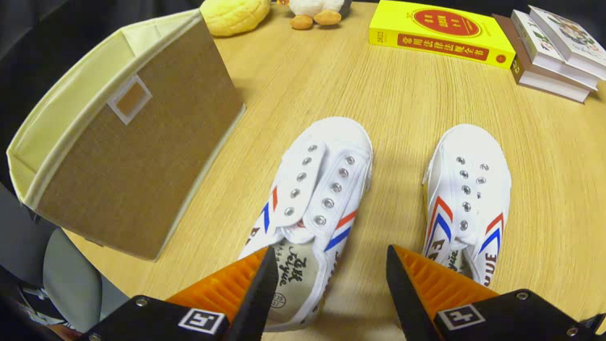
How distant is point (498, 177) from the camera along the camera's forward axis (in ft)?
0.63

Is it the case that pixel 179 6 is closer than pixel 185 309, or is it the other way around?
pixel 185 309

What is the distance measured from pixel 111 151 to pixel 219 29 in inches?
16.63

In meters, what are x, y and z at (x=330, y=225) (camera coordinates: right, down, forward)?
(0.018, 0.044, 0.182)

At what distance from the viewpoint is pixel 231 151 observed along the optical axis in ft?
1.06

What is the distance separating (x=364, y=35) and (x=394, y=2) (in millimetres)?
142

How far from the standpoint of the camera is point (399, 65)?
362 mm

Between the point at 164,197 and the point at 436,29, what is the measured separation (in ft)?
1.62

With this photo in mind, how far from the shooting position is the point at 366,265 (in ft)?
0.73

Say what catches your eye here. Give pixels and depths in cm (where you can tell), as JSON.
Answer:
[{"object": "yellow book", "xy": [441, 31], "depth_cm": 34.2}, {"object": "wooden table", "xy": [369, 78], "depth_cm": 35.7}, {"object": "grey chair", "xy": [38, 255]}, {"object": "brown fabric storage box", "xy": [143, 143], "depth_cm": 21.4}, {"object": "yellow bun-shaped toy", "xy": [236, 9], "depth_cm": 42.4}]

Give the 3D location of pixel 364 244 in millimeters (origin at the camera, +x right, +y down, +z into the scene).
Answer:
(55, 80, 234)

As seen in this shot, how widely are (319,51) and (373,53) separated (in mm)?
93

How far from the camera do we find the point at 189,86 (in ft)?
0.81

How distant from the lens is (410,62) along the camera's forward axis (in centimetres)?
36.1

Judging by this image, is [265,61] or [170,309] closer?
[170,309]

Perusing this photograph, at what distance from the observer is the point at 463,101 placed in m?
0.30

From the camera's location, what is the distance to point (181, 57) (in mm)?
222

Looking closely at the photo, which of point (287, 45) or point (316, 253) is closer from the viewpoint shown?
point (316, 253)
